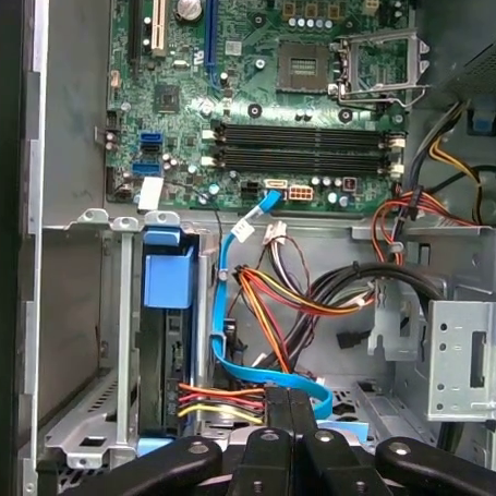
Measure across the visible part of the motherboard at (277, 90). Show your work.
Actual size ≈ 23.1 cm
Endpoints: (109, 84), (396, 95)
Apparent size = sqrt((396 - 109)^2 + (95 - 84)^2) = 287 px
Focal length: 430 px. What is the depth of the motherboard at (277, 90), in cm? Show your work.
Depth = focal length * actual size / apparent size = 430 * 23.1 / 287 = 34.6 cm
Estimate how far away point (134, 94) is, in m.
0.349
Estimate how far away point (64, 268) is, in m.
0.288
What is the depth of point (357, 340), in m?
0.369
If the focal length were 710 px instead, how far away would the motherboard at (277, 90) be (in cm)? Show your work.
Depth = focal length * actual size / apparent size = 710 * 23.1 / 287 = 57.1 cm
